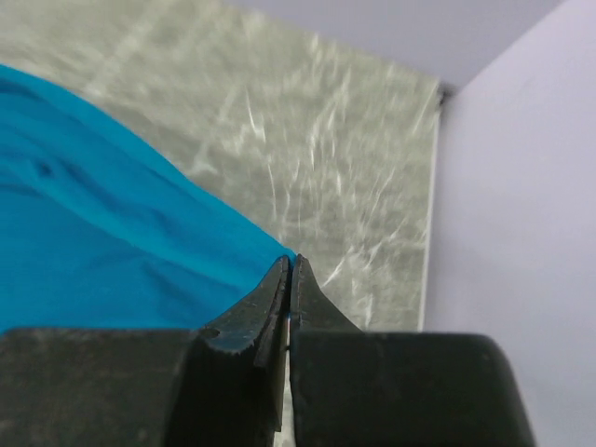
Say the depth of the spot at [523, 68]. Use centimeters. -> roughly 37.1cm
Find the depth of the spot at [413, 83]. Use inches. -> roughly 17.8in
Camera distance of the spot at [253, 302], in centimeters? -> roughly 9.8cm
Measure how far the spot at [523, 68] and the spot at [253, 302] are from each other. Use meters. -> roughly 0.403m
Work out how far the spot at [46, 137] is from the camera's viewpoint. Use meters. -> roughly 0.292m
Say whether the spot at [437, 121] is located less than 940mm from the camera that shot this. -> yes
